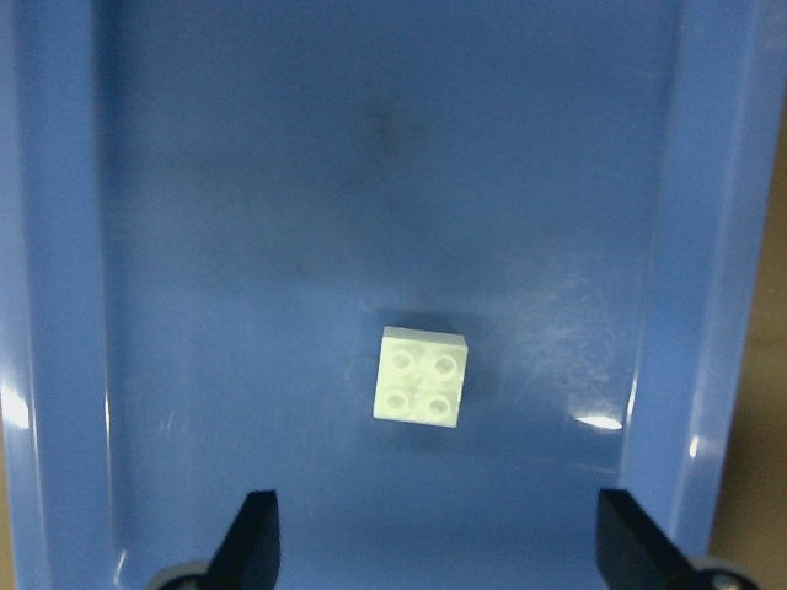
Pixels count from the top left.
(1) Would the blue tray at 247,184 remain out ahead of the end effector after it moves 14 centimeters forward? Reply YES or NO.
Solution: NO.
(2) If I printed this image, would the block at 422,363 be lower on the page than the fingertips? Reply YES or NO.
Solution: NO.
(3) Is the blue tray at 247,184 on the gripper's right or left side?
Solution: left
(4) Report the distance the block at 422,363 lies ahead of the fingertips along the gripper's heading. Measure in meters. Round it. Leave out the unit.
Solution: 0.06
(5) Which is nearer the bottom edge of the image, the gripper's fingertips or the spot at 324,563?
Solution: The spot at 324,563.
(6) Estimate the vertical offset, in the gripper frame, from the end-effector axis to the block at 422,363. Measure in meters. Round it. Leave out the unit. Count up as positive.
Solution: 0.03
